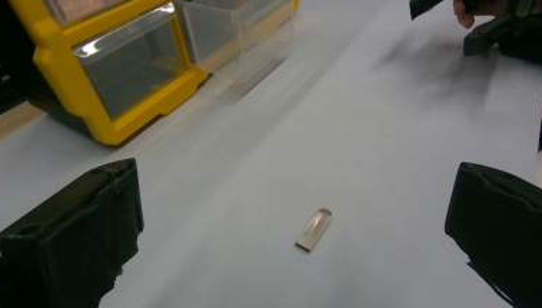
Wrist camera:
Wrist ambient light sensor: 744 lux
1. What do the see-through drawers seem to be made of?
Clear plastic
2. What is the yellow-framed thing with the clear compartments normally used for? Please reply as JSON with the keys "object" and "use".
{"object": "yellow-framed drawer unit", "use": "storing and sorting small items"}
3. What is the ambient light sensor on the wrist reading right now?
744 lux
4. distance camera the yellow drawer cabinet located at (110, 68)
That's 0.288 meters.
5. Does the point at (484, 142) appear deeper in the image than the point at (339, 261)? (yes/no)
Yes.
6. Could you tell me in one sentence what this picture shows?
A small metallic stick that looks like a USB drive lies on a pale tabletop between two black gripper fingers, with a yellow-framed unit with clear drawers behind it and part of a hand near another dark device at the top right.
